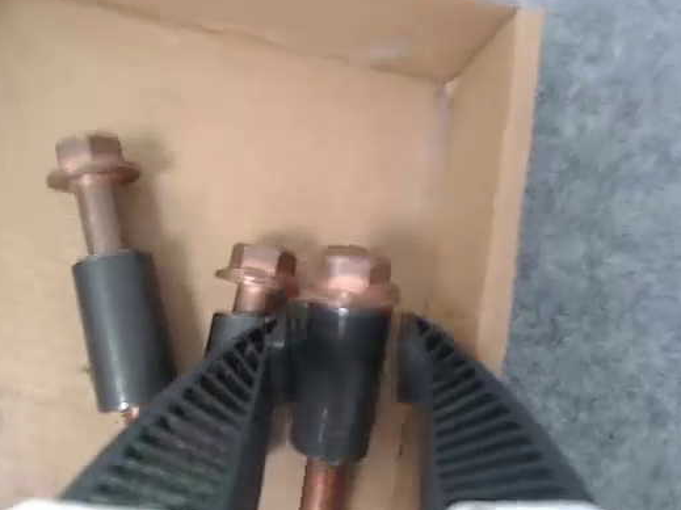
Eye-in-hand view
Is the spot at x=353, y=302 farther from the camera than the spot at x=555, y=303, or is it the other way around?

The spot at x=555, y=303.

